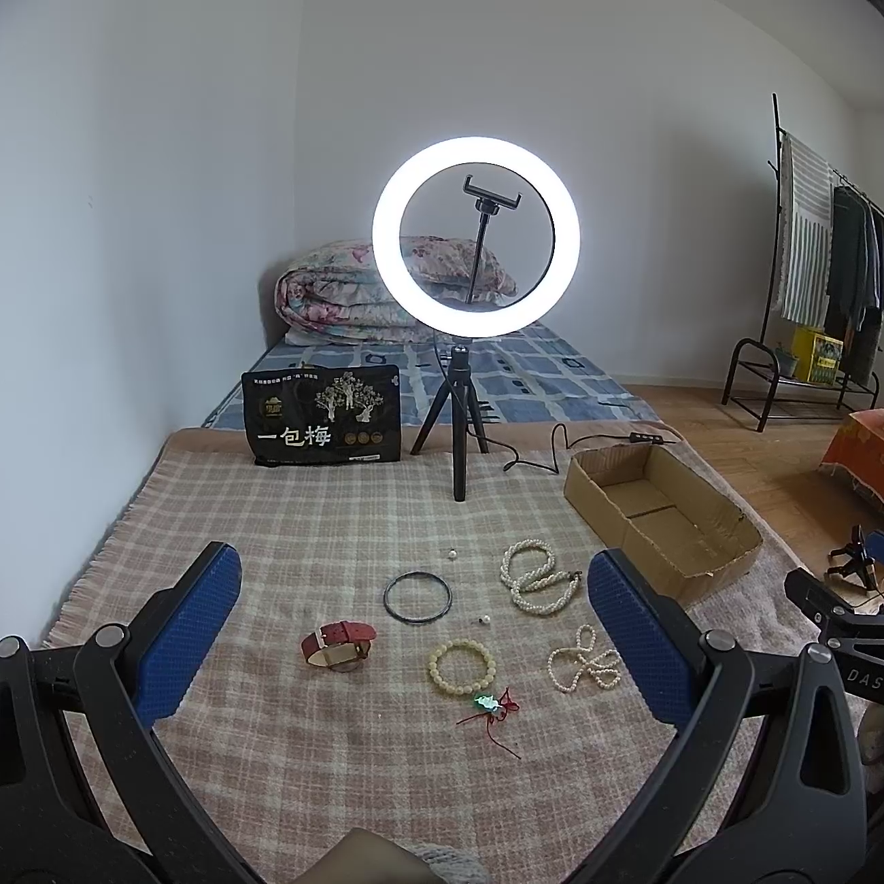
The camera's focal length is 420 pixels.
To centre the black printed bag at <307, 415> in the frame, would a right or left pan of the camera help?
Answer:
left
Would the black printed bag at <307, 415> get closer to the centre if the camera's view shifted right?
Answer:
no
